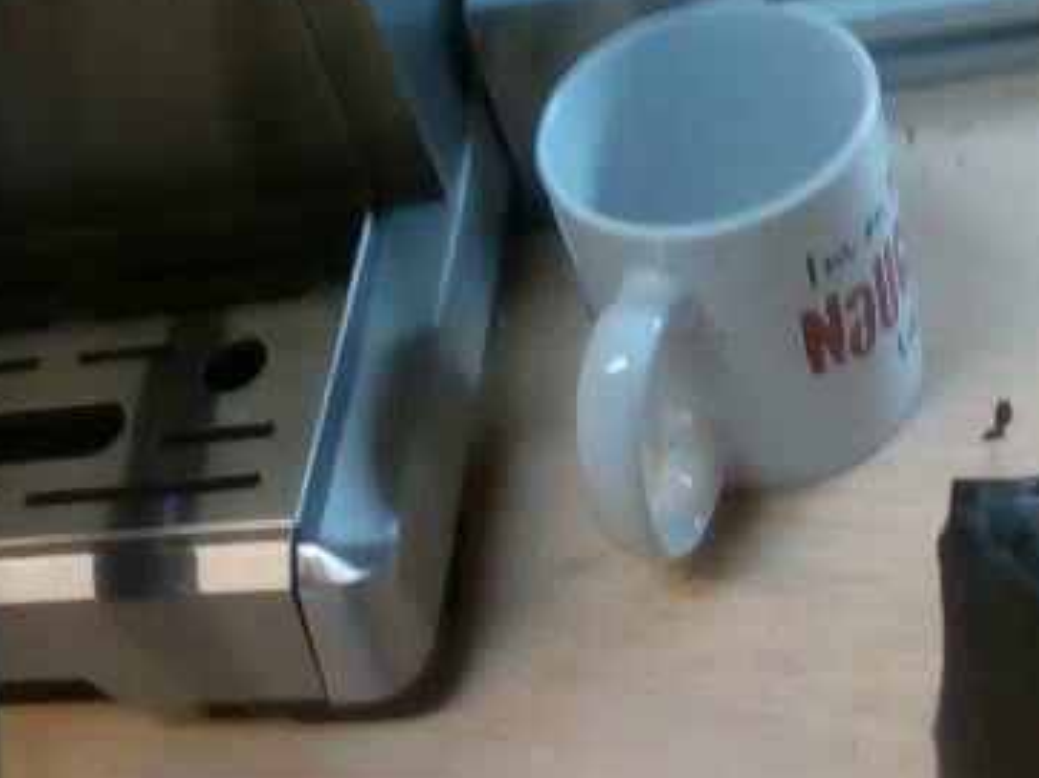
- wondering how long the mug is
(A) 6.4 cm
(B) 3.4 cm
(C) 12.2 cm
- (C) 12.2 cm
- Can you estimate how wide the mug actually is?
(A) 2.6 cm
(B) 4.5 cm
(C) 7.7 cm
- (C) 7.7 cm
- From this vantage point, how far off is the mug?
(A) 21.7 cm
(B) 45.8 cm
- (B) 45.8 cm
